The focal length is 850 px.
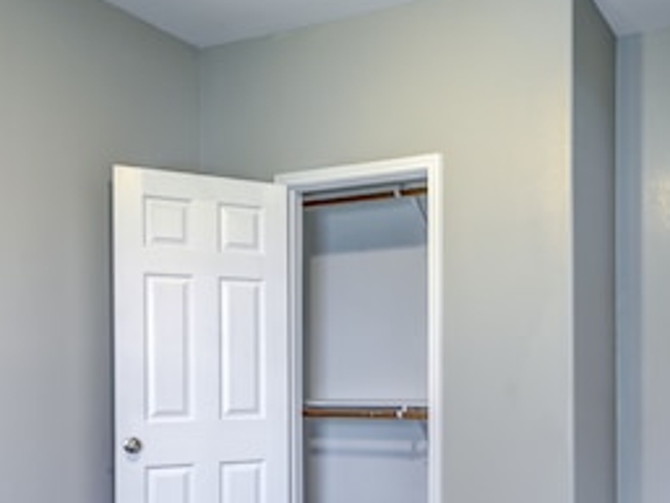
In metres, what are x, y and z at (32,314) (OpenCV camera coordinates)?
(-1.07, 0.24, 3.23)

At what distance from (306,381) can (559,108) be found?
6.72 feet

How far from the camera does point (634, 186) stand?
3.54m

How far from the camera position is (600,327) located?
331 cm

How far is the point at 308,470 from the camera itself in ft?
14.4

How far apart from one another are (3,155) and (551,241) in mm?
1945

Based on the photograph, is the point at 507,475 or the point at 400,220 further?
the point at 400,220

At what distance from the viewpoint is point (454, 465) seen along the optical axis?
3156 millimetres

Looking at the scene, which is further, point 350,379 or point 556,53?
point 350,379

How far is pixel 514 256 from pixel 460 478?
870 millimetres

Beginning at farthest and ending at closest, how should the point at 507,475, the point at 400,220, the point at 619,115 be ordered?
the point at 400,220 > the point at 619,115 > the point at 507,475

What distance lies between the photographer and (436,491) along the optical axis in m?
3.18

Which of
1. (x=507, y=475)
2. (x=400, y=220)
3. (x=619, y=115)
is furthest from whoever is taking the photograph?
(x=400, y=220)

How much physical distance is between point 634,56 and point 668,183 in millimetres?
581

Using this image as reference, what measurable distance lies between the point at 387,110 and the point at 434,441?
1333 millimetres

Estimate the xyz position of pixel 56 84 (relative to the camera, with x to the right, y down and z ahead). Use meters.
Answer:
(-1.01, -0.59, 3.44)

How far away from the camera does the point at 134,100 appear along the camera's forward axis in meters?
3.78

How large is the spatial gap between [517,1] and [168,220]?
5.17 feet

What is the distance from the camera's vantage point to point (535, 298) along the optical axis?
3.05 metres

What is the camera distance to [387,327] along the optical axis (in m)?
4.25

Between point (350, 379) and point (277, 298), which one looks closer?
point (277, 298)

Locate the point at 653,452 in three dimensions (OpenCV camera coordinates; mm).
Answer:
(1331, 833, 3337)

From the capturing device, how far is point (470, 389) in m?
3.16
